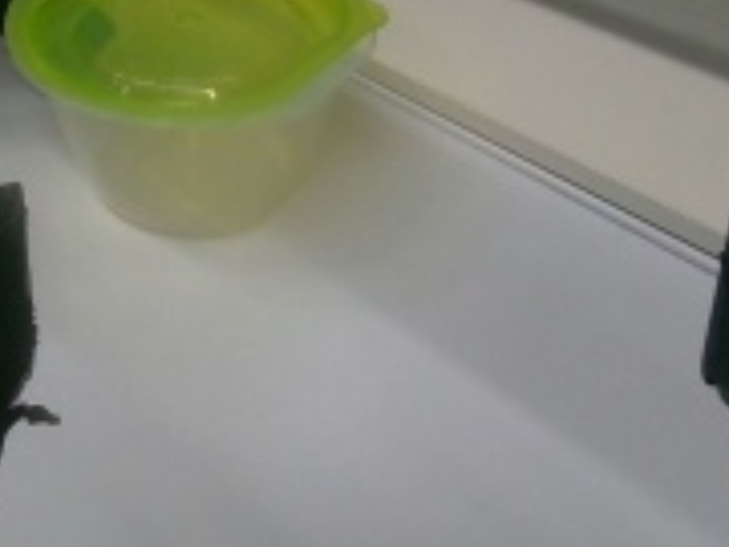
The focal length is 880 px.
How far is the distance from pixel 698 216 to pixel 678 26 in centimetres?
11.1

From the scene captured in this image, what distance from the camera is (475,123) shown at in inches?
12.31

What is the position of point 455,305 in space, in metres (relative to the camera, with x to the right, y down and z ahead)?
(0.026, 0.009, 0.267)

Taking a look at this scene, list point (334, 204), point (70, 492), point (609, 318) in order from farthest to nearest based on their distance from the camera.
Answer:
point (334, 204), point (609, 318), point (70, 492)

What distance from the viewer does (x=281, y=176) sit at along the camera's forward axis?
28.1 centimetres

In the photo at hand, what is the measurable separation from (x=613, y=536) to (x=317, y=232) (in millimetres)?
123

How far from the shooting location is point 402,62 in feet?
1.075

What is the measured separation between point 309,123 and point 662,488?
0.145m

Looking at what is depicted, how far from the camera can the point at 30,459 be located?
22.2cm

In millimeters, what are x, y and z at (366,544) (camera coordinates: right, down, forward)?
(0, 63, 214)

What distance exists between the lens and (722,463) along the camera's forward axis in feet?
0.773

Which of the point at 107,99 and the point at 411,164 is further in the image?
the point at 411,164

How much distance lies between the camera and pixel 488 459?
23.2 centimetres

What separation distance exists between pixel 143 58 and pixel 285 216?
2.70 inches

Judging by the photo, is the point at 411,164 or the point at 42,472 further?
the point at 411,164

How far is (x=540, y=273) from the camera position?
0.910 ft

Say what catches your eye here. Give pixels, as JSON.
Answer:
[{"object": "tub", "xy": [200, 79]}]

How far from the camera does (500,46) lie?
13.25 inches
